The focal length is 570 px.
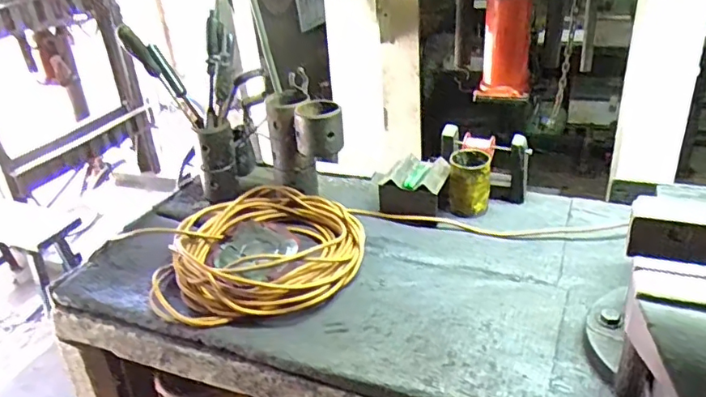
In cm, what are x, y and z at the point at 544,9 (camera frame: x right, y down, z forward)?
(43.5, -42.9, 128.3)

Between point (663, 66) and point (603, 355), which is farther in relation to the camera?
point (663, 66)

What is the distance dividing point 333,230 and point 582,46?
0.888 metres

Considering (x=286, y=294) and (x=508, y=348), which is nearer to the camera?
(x=508, y=348)

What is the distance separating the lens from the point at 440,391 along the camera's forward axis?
74.4 centimetres

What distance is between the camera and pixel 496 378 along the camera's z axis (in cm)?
75.9

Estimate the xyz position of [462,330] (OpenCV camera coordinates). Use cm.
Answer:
(16.5, 19.8, 85.0)

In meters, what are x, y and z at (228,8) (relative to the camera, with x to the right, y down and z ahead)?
(-0.249, -0.380, 1.131)

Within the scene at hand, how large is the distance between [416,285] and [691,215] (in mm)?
462

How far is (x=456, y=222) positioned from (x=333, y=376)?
0.418 metres

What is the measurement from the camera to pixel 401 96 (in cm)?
163.2

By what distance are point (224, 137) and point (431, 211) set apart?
46.5 centimetres

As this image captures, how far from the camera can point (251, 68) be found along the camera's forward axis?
1158 mm

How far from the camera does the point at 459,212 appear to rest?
1.132 m

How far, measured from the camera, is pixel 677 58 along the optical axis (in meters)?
1.119

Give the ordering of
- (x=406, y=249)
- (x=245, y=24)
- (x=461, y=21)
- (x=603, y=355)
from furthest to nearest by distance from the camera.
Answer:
1. (x=461, y=21)
2. (x=245, y=24)
3. (x=406, y=249)
4. (x=603, y=355)

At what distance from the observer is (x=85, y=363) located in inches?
40.67

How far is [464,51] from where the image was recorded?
137.1 centimetres

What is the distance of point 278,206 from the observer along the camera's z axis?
3.678ft

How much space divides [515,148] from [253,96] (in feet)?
1.886

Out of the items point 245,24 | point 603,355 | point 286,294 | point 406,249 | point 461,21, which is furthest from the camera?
point 461,21

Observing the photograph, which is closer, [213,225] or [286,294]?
[286,294]

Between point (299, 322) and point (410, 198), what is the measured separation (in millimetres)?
334
